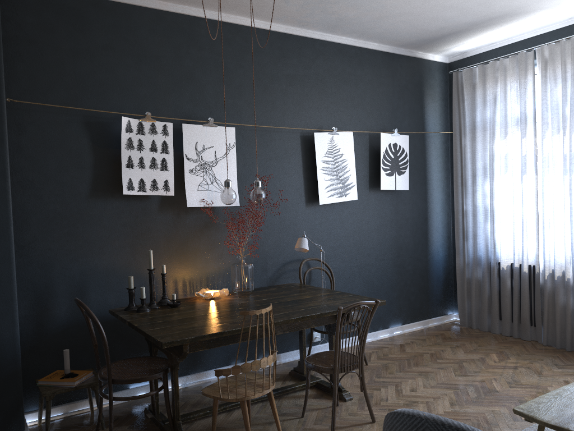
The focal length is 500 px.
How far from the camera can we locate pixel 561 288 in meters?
4.52

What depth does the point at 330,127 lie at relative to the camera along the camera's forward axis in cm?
475

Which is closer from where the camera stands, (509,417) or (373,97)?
(509,417)

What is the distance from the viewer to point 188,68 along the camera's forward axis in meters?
3.96

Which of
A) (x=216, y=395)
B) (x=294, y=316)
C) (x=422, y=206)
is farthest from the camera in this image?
(x=422, y=206)

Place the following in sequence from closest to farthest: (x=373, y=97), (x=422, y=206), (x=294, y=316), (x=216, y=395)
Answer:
(x=216, y=395) < (x=294, y=316) < (x=373, y=97) < (x=422, y=206)

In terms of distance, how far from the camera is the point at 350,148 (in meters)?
4.76

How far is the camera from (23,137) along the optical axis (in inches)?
131

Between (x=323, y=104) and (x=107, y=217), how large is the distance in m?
2.25

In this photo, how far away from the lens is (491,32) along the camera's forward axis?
15.8ft

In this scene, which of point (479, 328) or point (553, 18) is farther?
point (479, 328)

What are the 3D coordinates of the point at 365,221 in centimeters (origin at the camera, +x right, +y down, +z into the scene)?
(79, -2, 500)

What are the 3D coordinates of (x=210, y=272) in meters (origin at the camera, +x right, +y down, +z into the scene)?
(-0.63, 0.40, 4.08)

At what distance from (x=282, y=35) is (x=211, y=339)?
2.81 m

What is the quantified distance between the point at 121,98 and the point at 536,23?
3.77 meters

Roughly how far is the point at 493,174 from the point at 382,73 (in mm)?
1542

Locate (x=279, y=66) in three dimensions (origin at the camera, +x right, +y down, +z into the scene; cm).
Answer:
(-6, -140, 443)

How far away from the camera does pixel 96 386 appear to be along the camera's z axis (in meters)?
3.22

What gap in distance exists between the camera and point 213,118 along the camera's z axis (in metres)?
4.08

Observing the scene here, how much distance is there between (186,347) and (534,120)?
12.5 feet

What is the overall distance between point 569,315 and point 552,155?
4.74 ft

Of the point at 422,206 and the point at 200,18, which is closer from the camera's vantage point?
the point at 200,18

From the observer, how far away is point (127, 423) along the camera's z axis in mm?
3313
